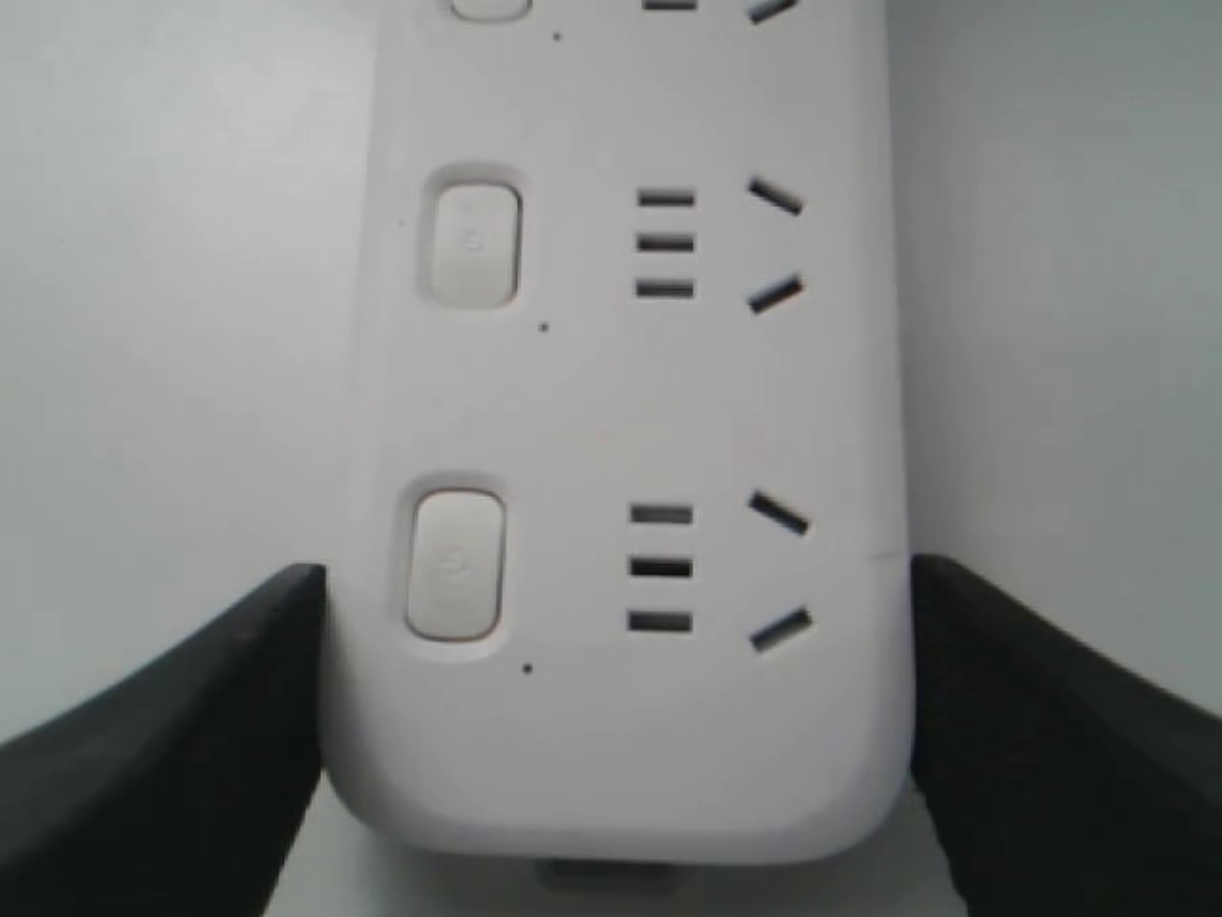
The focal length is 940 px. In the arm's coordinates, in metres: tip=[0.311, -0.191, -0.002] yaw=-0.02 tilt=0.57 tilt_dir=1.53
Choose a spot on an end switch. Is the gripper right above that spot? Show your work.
End switch: pixel (455, 562)
Going straight down, the gripper lands at: (617, 660)
Offset right in the picture ≈ -0.019 m
Offset up in the picture ≈ 0.012 m
Picture right, in the arm's axes = (cos(yaw), sin(yaw)) = (cos(-0.02), sin(-0.02)) = (1.000, -0.020)
Picture up, in the arm's axes = (-sin(yaw), cos(yaw)) = (0.020, 1.000)
Move = offset right · picture right + offset up · picture up = -0.019 · (1.000, -0.020) + 0.012 · (0.020, 1.000) = (-0.019, 0.012) m
Goal = tip + move = (0.311, -0.191) + (-0.019, 0.012) = (0.292, -0.179) m
Length of the move = √((-0.019)² + 0.012²) = 0.022 m
Lined up (within 0.02 m)? 0.022 ≥ 0.02, so no
